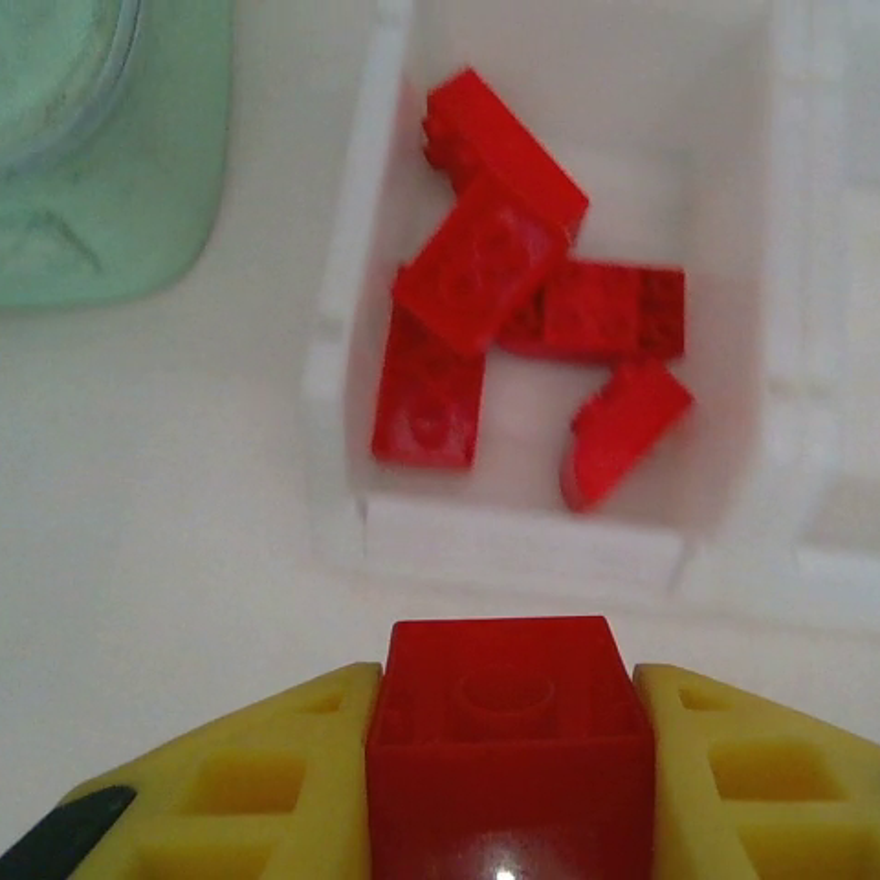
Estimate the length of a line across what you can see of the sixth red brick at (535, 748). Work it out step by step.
Actual size ≈ 2.8 cm
Endpoints: (367, 748), (653, 748)
Apparent size = 653 − 367 = 286 px
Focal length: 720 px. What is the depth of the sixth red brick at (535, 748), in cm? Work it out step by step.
Distance = focal length × actual size / apparent size = 720 × 2.8 / 286 = 7.0 cm
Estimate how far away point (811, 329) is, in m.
0.180
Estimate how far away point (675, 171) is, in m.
0.268
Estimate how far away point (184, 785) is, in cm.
6.4
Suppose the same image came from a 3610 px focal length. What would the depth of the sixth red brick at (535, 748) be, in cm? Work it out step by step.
Distance = focal length × actual size / apparent size = 3610 × 2.8 / 286 = 35.3 cm
